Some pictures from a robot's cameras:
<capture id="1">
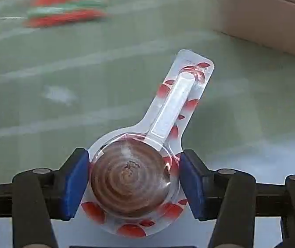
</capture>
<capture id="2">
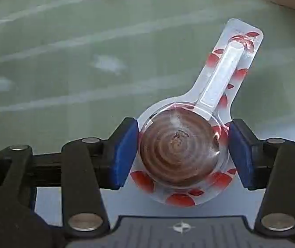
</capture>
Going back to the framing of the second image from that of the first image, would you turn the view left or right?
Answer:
Left.
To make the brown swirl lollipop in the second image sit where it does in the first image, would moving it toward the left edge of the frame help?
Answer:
Yes.
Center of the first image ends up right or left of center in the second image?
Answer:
Right.
